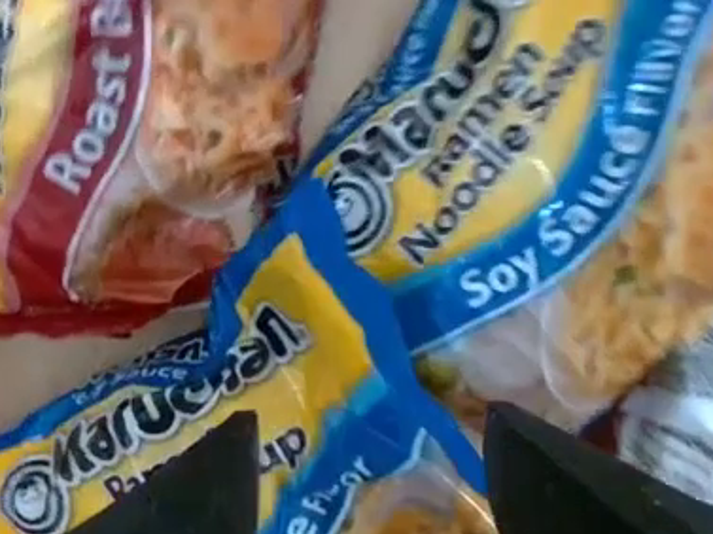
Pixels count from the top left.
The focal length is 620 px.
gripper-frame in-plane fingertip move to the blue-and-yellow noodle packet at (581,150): Right: 53 mm / up: 47 mm.
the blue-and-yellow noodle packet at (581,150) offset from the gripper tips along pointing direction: 47 mm.
